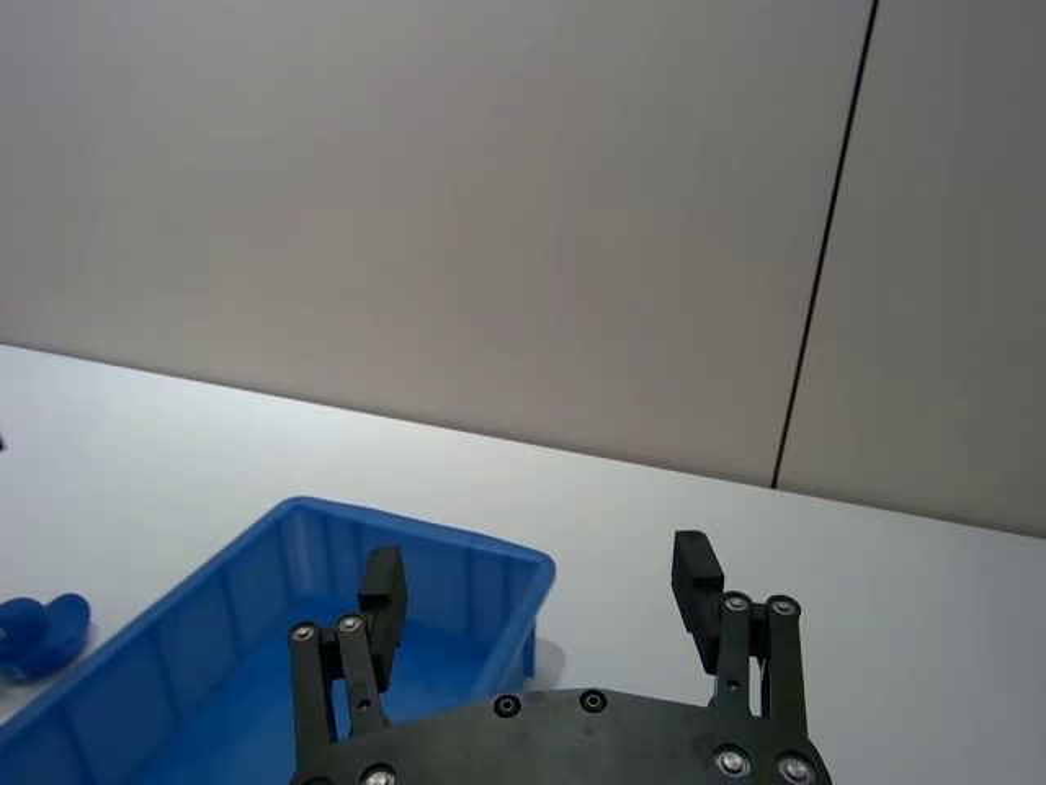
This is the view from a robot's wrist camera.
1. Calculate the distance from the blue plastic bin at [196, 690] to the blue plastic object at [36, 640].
Roughly 3.9 inches
